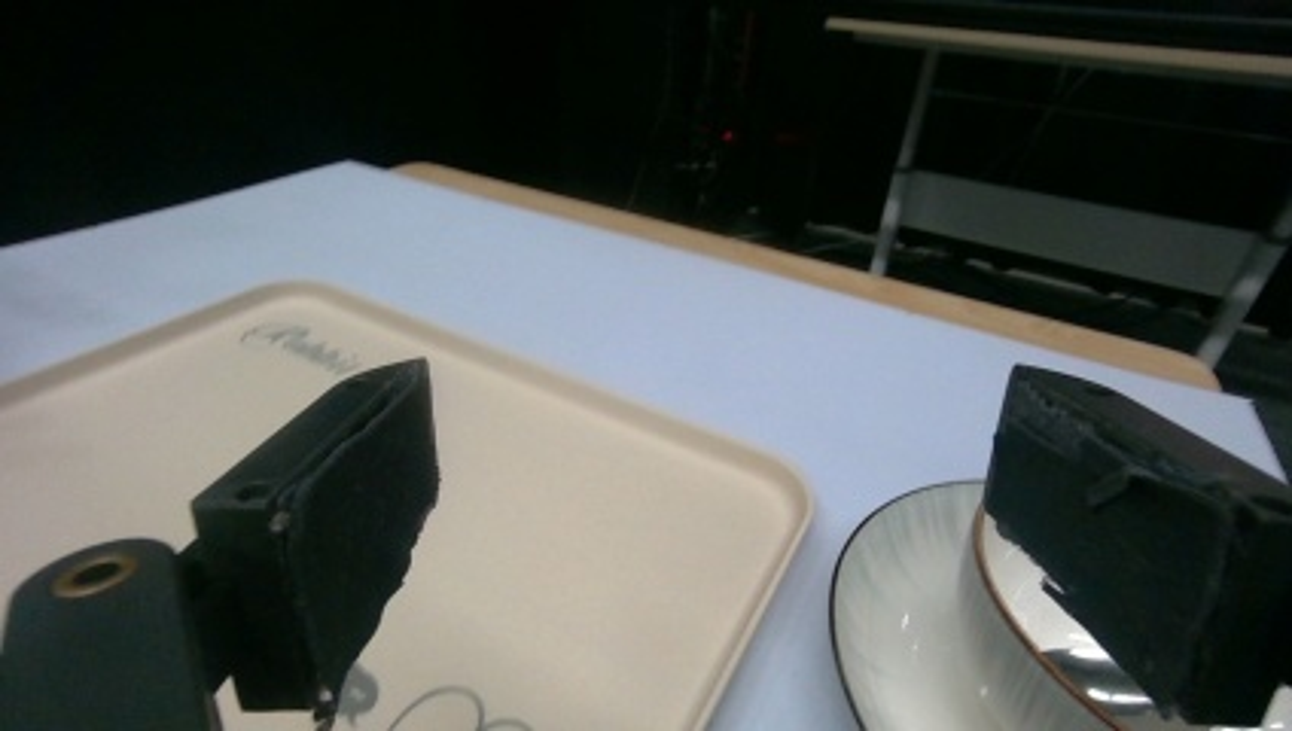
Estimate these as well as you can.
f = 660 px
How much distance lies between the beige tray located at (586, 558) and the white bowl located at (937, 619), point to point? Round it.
Around 13 cm.
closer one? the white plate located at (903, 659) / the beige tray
The white plate.
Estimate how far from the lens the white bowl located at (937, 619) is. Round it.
Around 23 cm.
